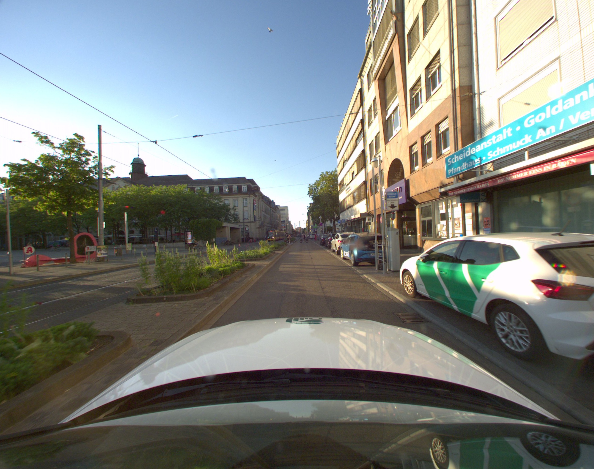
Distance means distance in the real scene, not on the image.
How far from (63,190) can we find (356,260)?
1990cm

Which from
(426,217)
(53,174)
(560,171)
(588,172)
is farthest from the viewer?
(53,174)

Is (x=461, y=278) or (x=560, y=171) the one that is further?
(x=560, y=171)

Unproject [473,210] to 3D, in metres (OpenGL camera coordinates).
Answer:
(7.31, 0.96, -9.42)

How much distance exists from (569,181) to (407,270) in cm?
564

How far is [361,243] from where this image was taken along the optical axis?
10.1 meters

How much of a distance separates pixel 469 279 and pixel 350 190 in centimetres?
2846

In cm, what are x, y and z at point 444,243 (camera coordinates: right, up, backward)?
(270, -20, -420)

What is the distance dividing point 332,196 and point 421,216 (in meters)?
41.5

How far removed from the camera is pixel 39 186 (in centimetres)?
1651

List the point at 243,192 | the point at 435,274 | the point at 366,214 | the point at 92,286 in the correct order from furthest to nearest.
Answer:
the point at 243,192 > the point at 366,214 > the point at 92,286 > the point at 435,274

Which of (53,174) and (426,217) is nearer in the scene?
(426,217)

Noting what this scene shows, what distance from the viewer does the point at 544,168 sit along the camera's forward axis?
550cm

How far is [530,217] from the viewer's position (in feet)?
24.4

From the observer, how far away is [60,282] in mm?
9175

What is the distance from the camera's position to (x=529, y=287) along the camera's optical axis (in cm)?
252

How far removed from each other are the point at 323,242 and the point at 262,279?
22559mm

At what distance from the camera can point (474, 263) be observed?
3.29 metres

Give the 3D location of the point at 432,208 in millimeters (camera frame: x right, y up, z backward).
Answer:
(7417, 1374, -12578)

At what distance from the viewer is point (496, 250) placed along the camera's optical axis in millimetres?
3043

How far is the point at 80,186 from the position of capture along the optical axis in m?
17.1

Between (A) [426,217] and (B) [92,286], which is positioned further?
(A) [426,217]

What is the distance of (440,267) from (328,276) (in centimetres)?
442
